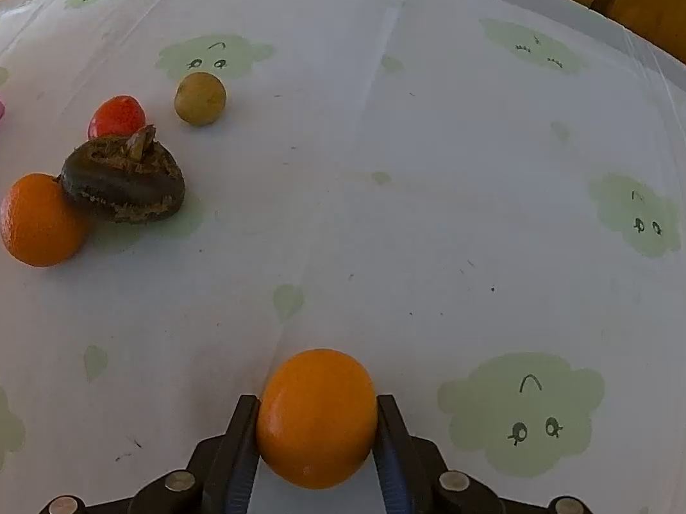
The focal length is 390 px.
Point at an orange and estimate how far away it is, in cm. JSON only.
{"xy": [318, 407], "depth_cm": 9.6}
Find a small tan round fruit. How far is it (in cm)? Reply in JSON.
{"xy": [200, 95], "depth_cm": 14.8}
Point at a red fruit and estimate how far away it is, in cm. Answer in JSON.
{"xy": [118, 115], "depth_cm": 14.5}
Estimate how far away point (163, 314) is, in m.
0.136
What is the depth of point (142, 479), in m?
0.118
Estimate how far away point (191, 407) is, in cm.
12.6
